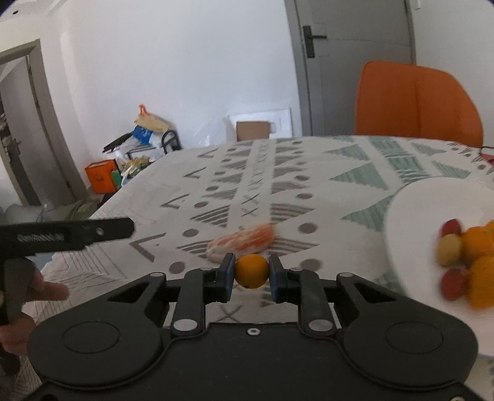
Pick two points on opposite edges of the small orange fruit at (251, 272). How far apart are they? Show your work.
Real span ≈ 1.9 cm
Endpoints: (251, 254), (251, 289)
Span in pixels = 289 − 254 = 35 px
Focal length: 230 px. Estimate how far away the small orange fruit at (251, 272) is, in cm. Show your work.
Distance = focal length × real span / span in pixels = 230 × 1.9 / 35 = 12.5 cm
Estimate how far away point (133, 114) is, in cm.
171.5
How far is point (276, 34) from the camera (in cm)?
121.3
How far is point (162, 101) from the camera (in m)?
1.62
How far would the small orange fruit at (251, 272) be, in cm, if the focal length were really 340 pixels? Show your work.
Distance = focal length × real span / span in pixels = 340 × 1.9 / 35 = 18.5 cm
